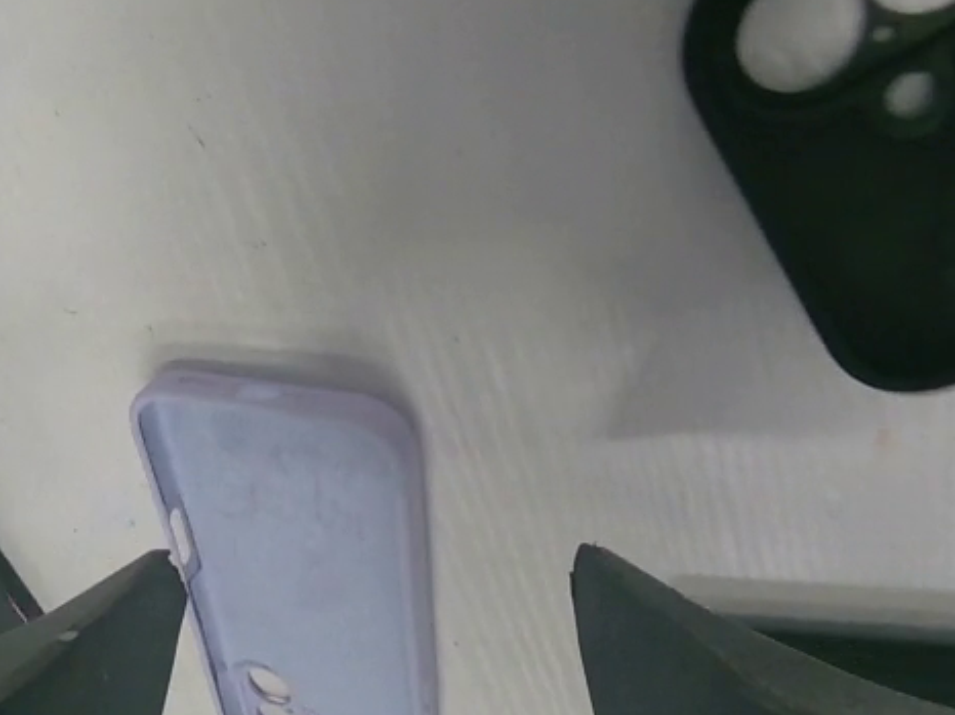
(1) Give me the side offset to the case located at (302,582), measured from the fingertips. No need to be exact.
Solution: I'd say 1 in to the left.
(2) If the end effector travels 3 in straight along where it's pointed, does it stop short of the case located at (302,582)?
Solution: no
